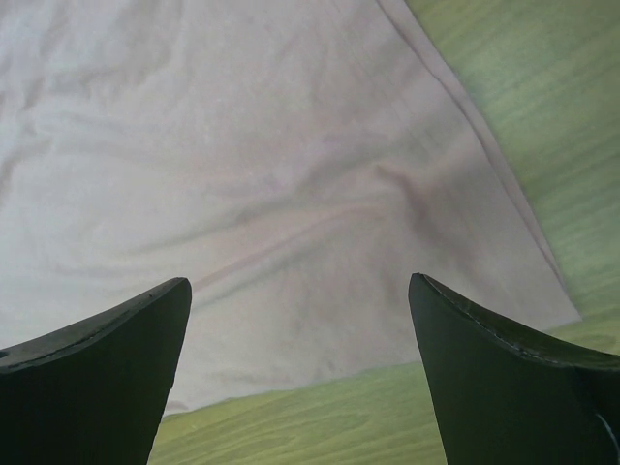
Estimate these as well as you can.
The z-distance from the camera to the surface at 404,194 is 8.6 inches.
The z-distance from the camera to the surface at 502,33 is 7.3 inches.
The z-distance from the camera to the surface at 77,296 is 13.7 inches.
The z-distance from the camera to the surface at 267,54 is 9.3 inches.
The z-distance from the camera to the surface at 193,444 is 12.9 inches.
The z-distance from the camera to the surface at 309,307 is 10.1 inches.
